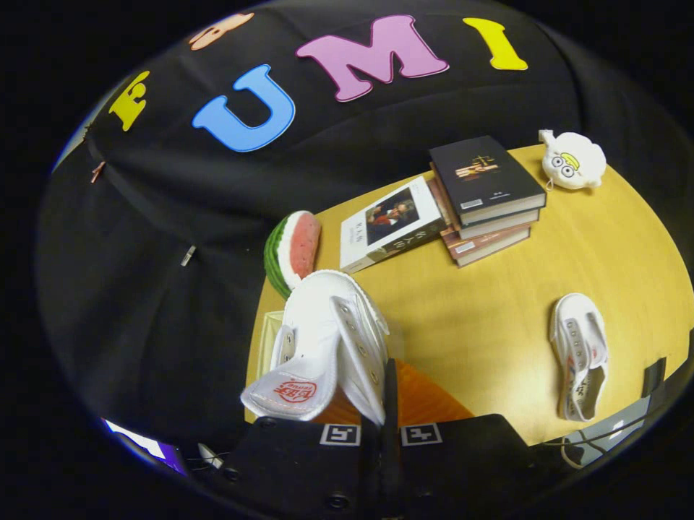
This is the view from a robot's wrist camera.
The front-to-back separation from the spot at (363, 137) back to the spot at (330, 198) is twenty centimetres.
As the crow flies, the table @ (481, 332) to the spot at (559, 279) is eighteen centimetres.
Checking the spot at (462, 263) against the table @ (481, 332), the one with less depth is the table @ (481, 332).
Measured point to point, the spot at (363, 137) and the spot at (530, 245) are fifty-nine centimetres apart.
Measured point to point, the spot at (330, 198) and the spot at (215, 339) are eighty-seven centimetres apart.
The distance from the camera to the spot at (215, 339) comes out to ninety-two centimetres.
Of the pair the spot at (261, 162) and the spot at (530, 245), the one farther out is the spot at (261, 162).
